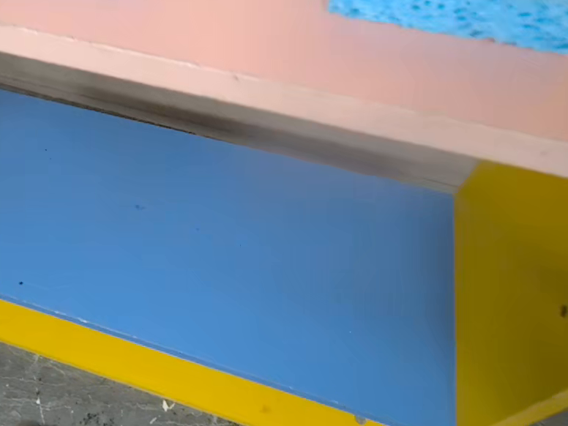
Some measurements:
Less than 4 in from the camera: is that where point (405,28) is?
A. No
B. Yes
A
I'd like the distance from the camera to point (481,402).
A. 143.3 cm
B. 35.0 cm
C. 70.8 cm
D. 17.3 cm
B
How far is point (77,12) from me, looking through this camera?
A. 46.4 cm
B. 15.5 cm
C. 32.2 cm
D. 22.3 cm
B
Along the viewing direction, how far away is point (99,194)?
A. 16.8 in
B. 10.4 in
A
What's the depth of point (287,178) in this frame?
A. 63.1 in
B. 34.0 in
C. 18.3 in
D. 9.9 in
C
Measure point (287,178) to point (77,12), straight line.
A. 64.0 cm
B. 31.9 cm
B
